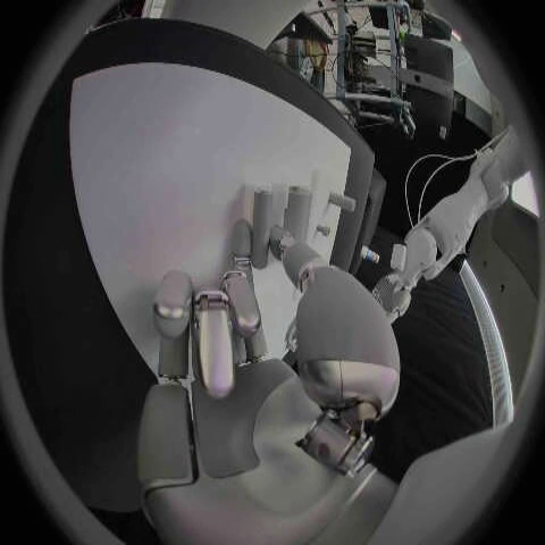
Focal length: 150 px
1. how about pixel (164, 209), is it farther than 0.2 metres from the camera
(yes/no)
no
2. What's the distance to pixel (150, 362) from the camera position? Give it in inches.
3.8
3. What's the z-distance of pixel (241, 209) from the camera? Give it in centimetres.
11.9
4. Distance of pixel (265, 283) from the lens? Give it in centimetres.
18.1
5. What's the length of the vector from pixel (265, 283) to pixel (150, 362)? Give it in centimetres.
13.7
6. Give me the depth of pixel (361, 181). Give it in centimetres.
38.7
